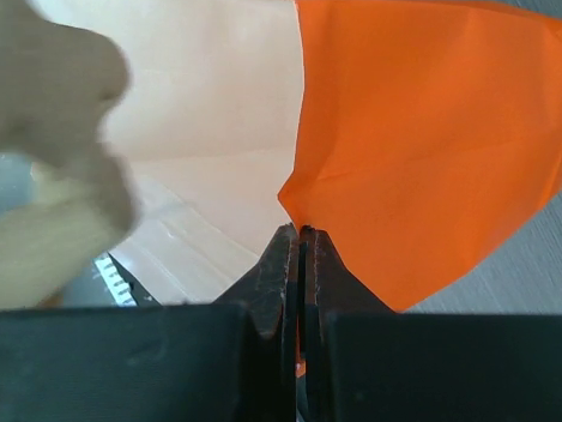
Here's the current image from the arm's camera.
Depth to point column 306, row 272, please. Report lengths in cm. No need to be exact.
~10 cm
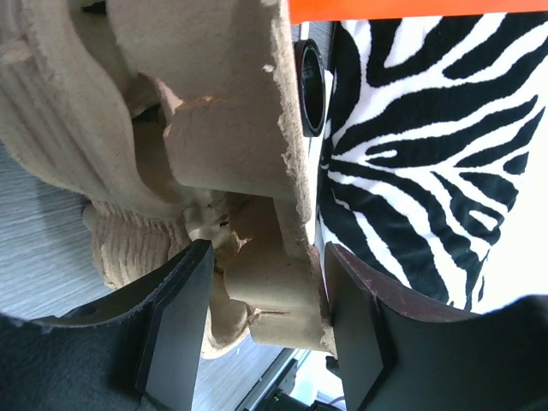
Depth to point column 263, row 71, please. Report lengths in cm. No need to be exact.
~8 cm
